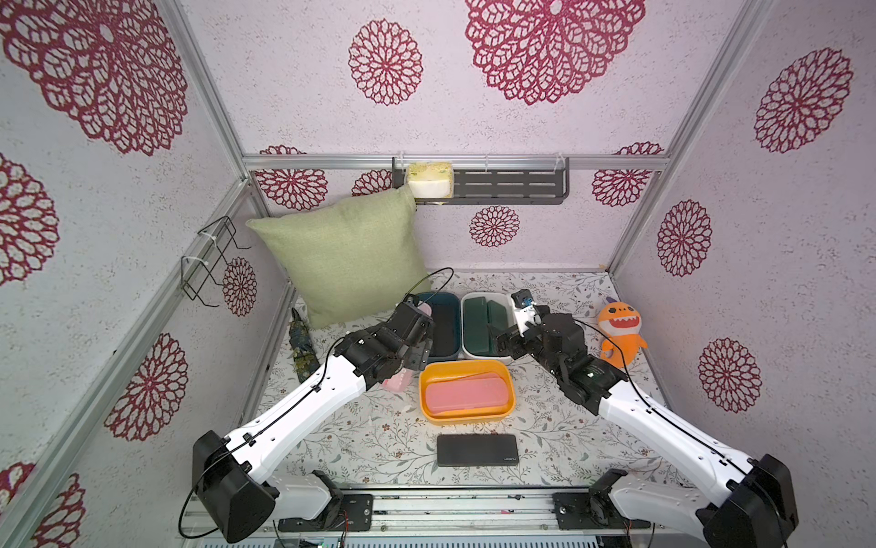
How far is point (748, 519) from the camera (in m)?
0.386
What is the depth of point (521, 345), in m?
0.695
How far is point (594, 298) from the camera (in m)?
1.159
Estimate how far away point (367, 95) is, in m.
0.833
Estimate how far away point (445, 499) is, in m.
0.786
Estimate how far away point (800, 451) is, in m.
0.640
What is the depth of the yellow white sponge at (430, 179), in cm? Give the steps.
True size ≈ 12.3 cm
Edges: (408, 179), (453, 179)
Apparent size = 453 − 408 = 45 px
Focal length ≈ 340 px
Distance = focal length × true size ÷ apparent size = 340 × 12.3 ÷ 45 = 92.9 cm
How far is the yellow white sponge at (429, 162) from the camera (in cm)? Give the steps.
True size ≈ 11.5 cm
Edges: (408, 162), (450, 161)
Apparent size = √((450 − 408)² + (162 − 161)²) = 42 px
Distance = focal length × true size ÷ apparent size = 340 × 11.5 ÷ 42 = 93.1 cm
